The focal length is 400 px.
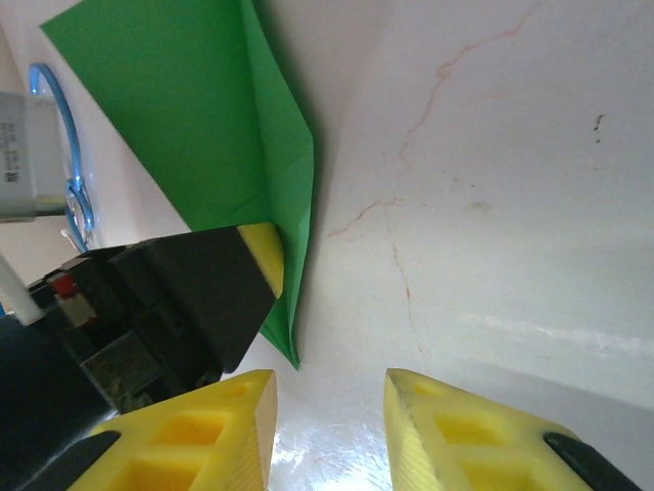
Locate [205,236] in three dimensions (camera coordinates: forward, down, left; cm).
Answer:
(15.3, -0.3, 4.5)

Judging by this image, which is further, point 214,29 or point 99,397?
point 214,29

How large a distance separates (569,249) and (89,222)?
0.575 metres

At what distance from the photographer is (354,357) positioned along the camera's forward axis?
18.7cm

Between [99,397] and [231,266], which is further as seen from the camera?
[231,266]

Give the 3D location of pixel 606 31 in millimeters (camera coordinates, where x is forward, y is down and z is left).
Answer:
(84, -45, -59)

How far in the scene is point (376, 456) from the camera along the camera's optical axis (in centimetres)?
19.9

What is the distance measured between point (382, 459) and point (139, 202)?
0.295 metres

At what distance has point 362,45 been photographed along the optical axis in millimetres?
131

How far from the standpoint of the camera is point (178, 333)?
148 mm

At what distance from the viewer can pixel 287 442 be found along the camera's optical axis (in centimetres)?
27.6

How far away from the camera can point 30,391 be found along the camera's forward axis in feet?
0.418

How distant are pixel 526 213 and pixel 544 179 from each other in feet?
0.033

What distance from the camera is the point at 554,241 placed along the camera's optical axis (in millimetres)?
105

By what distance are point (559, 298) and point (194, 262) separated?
12.0 centimetres

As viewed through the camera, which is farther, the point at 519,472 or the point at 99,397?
the point at 99,397

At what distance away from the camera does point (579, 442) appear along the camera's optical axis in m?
0.062

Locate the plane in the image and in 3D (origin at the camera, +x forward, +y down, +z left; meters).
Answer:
(193, 113), at (0.174, -0.058, 0.057)
